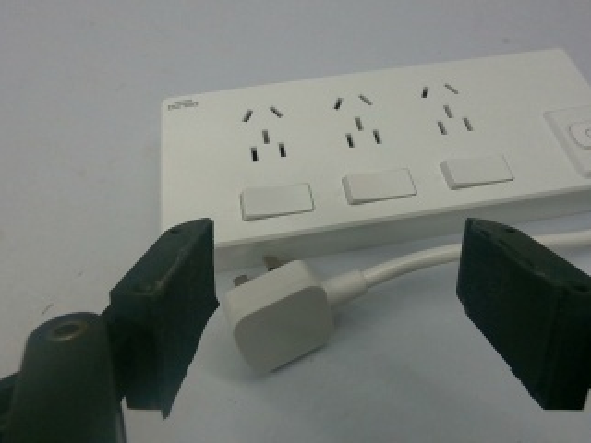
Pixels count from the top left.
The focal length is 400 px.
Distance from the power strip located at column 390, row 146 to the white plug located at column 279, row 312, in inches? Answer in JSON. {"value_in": 3.6}
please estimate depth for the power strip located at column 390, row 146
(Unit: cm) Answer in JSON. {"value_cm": 18.0}
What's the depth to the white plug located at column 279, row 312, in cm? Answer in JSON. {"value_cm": 13.8}
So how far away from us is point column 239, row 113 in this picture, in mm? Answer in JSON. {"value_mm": 192}
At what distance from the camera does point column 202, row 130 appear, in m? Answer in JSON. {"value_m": 0.188}
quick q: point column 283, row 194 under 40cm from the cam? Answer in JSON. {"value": true}
